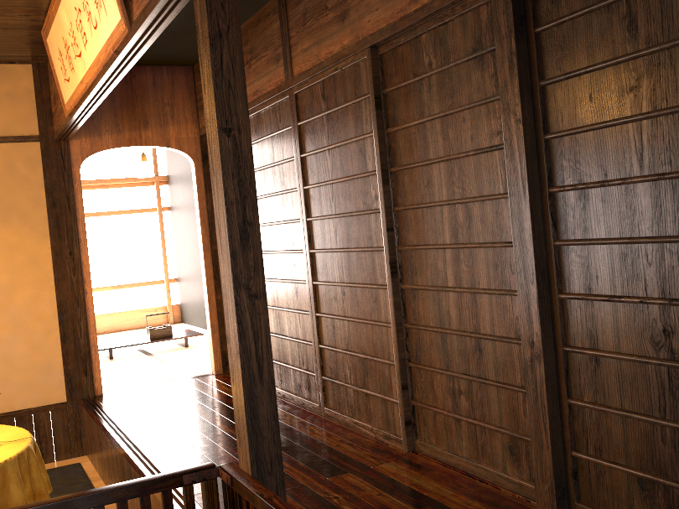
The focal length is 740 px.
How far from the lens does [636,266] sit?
2423 mm

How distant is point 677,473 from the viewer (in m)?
2.37

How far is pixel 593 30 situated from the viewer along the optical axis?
247cm

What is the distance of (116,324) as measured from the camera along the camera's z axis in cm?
994

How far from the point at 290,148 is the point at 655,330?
107 inches

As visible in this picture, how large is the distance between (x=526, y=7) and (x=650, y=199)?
33.9 inches

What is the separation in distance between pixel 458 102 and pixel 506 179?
1.42ft

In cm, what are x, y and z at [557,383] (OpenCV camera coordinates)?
(80, 47, 277)

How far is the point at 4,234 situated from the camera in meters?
5.46

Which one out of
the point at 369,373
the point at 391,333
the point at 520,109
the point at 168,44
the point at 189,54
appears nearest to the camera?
the point at 520,109

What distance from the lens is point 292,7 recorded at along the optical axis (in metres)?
4.34

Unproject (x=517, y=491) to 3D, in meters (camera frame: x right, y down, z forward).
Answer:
(0.72, 0.96, 3.04)

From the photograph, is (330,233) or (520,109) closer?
(520,109)

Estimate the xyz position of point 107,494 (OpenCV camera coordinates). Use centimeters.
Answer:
(-62, 65, 199)

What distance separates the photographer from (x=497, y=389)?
312cm

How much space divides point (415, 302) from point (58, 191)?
3.32 m

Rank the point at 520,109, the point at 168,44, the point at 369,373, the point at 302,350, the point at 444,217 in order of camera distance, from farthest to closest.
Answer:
the point at 168,44
the point at 302,350
the point at 369,373
the point at 444,217
the point at 520,109

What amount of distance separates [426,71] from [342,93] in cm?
72

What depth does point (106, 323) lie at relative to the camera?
987 cm

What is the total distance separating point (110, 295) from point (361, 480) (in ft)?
37.8

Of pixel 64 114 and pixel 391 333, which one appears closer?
pixel 391 333

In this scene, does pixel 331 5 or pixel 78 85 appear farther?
pixel 78 85

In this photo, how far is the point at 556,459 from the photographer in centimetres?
277
